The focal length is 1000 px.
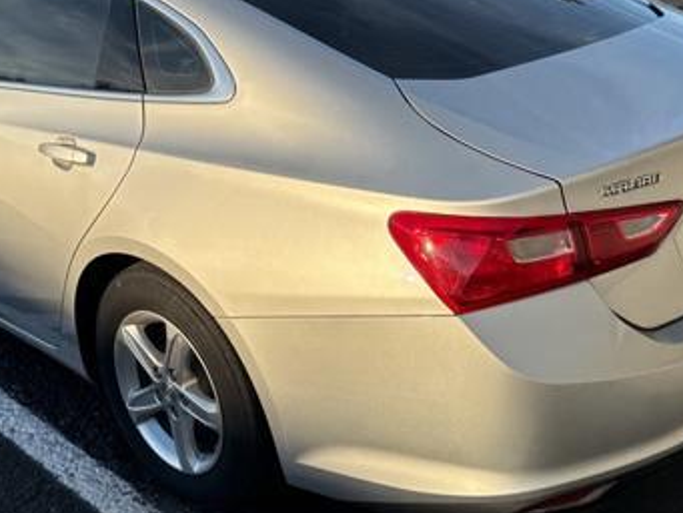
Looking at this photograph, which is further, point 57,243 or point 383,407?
point 57,243

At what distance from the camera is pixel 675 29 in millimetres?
3062

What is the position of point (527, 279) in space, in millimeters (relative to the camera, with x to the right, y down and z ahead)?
(385, 48, 2103)

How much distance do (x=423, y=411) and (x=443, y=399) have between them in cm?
7

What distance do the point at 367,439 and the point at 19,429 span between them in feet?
5.13

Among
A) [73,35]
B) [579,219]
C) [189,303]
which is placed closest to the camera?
[579,219]

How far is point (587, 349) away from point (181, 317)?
1.05m

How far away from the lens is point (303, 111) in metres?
2.41

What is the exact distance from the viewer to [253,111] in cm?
249

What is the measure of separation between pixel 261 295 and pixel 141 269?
0.50 m

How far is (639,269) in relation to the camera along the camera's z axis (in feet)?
7.29

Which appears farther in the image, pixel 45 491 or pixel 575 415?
pixel 45 491

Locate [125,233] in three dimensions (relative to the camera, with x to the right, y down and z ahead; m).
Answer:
(-0.58, -0.06, 2.66)

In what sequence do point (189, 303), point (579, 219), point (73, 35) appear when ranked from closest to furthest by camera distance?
point (579, 219) → point (189, 303) → point (73, 35)

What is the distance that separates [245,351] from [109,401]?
0.82 meters

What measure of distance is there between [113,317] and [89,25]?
89cm

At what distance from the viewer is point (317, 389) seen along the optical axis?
2.34 m

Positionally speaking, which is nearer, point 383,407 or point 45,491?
point 383,407

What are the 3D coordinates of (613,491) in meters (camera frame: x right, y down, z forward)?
(0.62, 0.54, 2.33)

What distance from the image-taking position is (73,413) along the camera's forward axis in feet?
11.3

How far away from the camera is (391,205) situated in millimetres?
2151

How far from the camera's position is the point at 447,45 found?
2.68 metres

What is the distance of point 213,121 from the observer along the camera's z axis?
8.38 feet
